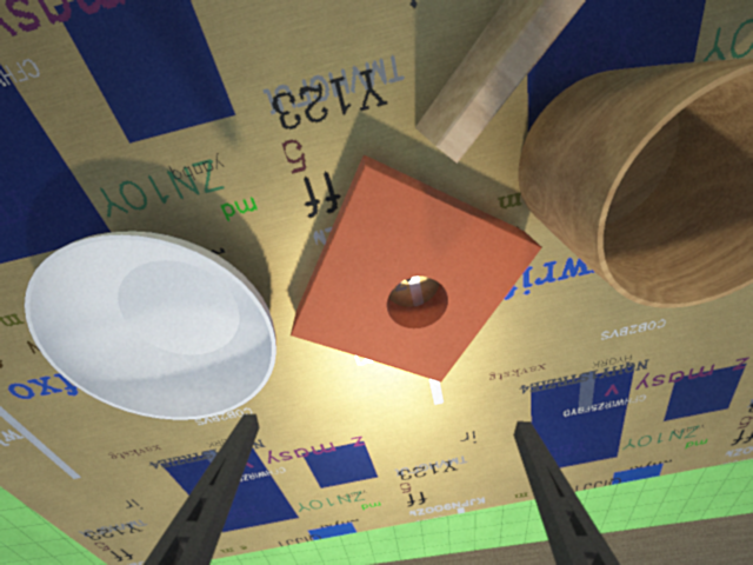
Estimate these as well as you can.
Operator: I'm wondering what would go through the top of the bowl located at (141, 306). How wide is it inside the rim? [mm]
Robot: 111
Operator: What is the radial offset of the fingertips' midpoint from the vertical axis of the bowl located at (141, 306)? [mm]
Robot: 109
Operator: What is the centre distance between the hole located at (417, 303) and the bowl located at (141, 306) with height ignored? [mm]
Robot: 132
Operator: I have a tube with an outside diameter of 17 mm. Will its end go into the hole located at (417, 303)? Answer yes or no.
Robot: Yes
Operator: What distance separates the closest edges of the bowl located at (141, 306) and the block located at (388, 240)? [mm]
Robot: 7
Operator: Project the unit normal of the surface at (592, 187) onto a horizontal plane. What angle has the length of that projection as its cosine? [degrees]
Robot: 1
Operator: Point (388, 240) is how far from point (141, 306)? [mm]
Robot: 144
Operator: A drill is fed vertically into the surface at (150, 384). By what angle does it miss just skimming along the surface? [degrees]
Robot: 43
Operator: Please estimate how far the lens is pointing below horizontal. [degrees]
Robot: 60
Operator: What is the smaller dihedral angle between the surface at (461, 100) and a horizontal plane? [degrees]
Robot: 89
